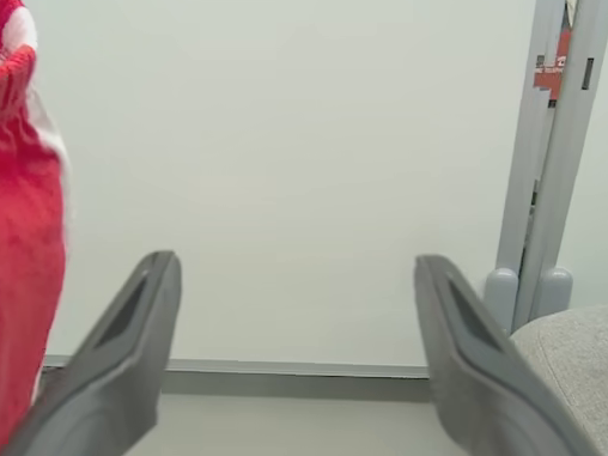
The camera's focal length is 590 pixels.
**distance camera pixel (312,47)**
68.7 centimeters

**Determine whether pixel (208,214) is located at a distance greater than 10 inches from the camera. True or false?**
true

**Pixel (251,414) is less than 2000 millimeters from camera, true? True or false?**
true

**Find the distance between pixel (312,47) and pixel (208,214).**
24.6 centimeters

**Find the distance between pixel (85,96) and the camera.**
71.8 centimeters

